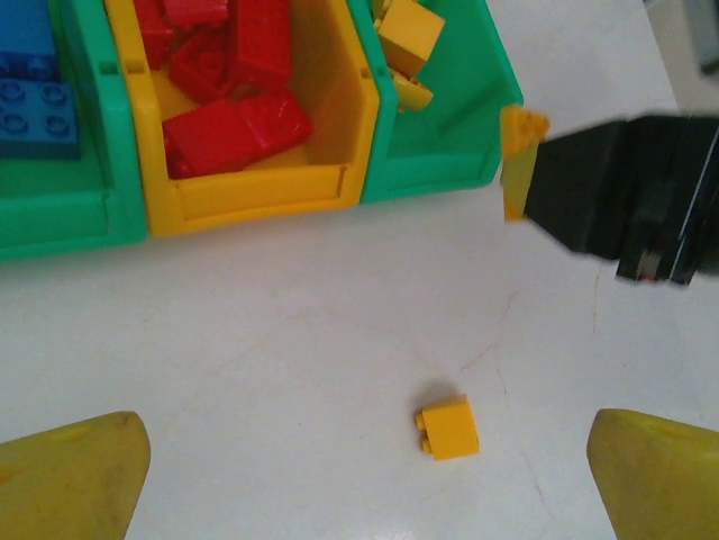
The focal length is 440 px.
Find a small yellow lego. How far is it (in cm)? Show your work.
Position in the image: (449, 429)
Edges: (440, 400), (453, 458)
Size in pixels = √((453 - 440)² + (458 - 400)²) = 59 px
Physical size ≈ 3.6 cm
Depth = focal length · physical size / size in pixels = 440 · 3.6 / 59 = 26.8 cm
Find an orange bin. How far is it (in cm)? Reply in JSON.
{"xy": [258, 191], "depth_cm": 22.9}
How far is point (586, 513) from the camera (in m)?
0.34
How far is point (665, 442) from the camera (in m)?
0.07
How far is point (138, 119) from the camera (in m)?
0.17
